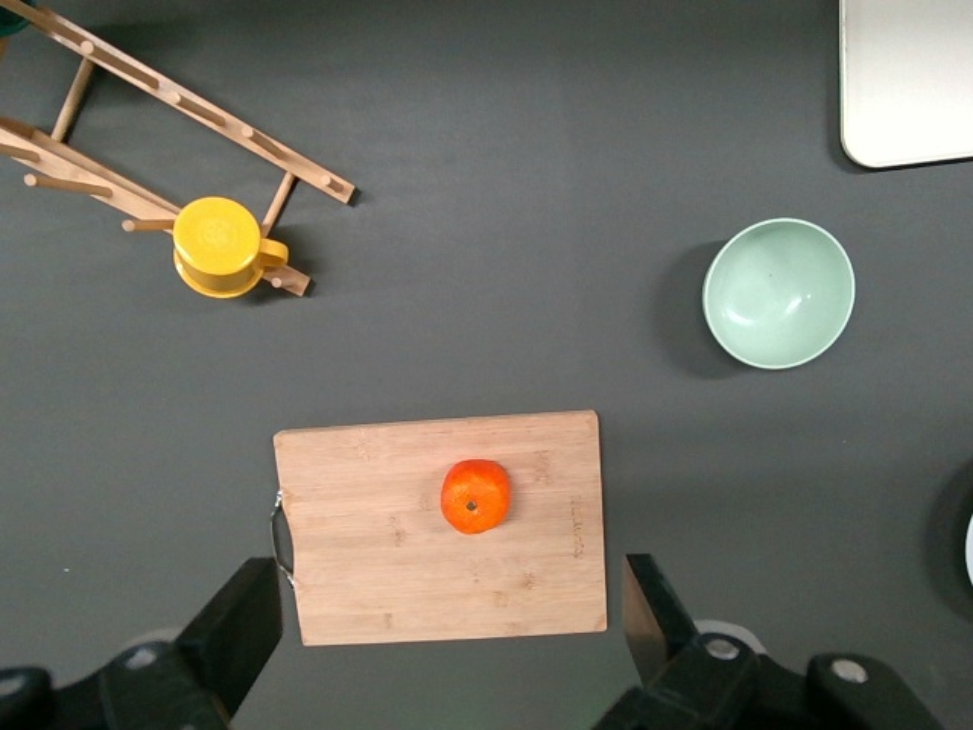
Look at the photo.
### How far ahead, along the approach direction, is the fruit from the gripper fingers?
37.3 cm

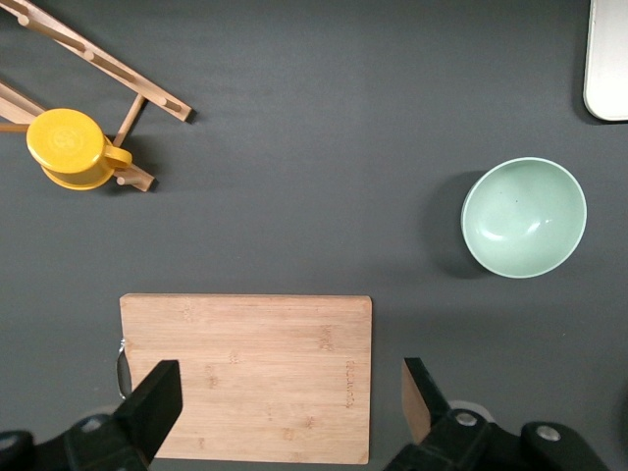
### How far ahead, along the approach direction, is the cutting board at (245,373) from the gripper fingers?
33.1 cm

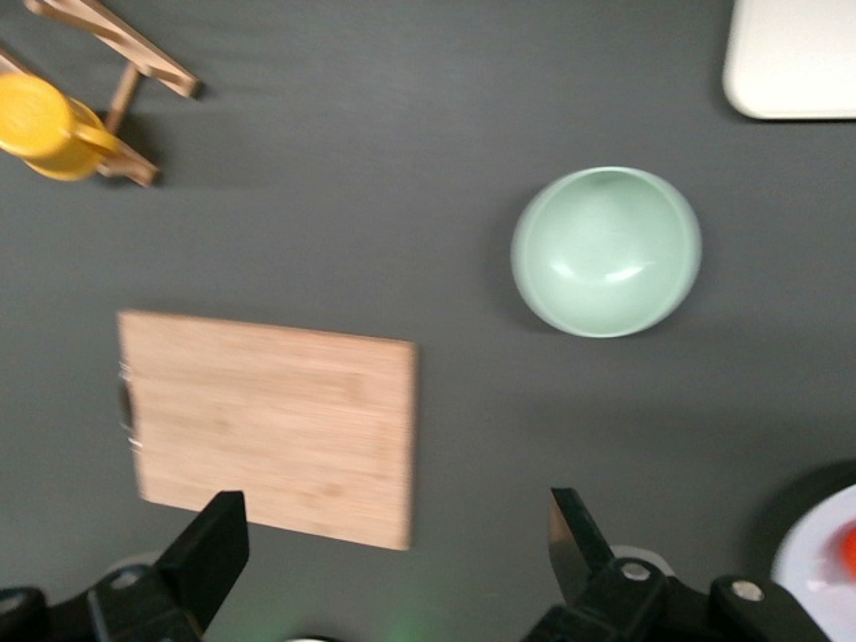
### How far ahead, along the approach direction, is the mint-green bowl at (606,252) from the gripper fingers?
29.2 cm

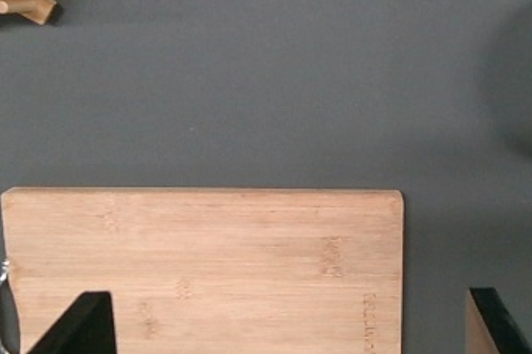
### How far ahead, along the approach direction, is the board at (202,322) from the gripper fingers?
33.0 cm

